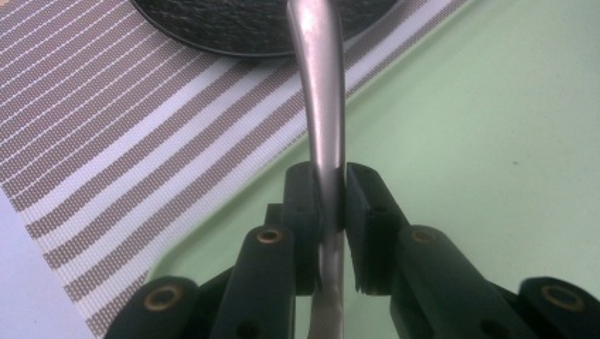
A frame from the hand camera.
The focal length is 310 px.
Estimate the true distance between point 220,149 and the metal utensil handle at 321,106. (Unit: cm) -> 11.1 cm.
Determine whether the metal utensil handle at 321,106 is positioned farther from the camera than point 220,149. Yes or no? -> No.
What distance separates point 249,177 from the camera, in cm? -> 18.5 cm.
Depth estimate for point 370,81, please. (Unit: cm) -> 18.5 cm.
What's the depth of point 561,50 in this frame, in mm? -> 200 mm.
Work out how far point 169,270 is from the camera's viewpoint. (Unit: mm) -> 167 mm.
